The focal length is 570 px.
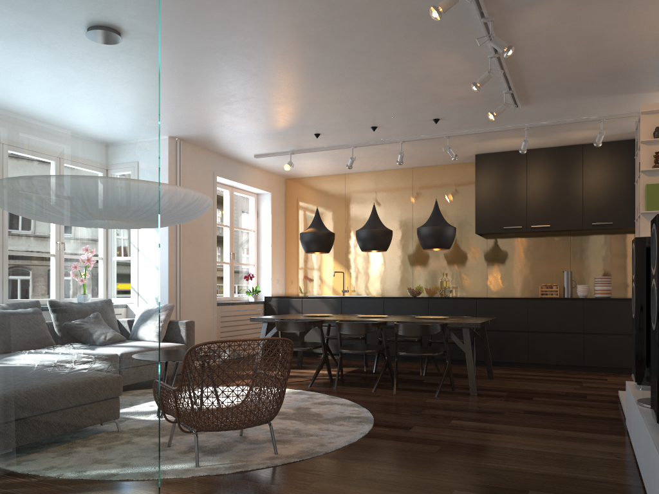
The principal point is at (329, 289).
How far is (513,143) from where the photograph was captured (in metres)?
7.02

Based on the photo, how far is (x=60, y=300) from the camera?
2.56 metres

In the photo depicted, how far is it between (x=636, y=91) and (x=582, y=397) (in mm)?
2830

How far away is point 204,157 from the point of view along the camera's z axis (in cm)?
730

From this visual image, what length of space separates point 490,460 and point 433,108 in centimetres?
367

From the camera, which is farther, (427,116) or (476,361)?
(476,361)

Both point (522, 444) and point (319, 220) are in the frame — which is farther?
point (319, 220)

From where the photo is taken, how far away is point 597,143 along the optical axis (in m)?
6.05

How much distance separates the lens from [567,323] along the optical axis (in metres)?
6.88

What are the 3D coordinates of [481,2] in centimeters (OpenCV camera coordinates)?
(93, -177, 350)

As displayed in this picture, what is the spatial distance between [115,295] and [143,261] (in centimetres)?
21

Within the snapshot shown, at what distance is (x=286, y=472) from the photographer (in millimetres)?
3067

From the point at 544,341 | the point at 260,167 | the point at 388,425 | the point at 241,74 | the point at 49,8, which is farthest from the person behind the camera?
the point at 260,167

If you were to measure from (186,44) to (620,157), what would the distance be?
17.3ft

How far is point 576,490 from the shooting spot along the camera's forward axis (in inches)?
110

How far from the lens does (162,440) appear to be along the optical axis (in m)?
3.69

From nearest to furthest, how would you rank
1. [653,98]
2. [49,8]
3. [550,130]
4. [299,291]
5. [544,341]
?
1. [49,8]
2. [653,98]
3. [550,130]
4. [544,341]
5. [299,291]

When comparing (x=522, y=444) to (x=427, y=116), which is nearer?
(x=522, y=444)

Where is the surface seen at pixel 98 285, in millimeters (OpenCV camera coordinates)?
(-1003, -17, 2468)

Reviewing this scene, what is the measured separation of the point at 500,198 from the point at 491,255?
88 cm

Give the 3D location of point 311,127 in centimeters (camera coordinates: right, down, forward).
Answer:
(-20, -180, 630)

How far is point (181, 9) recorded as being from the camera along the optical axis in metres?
3.67

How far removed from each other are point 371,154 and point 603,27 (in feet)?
12.8
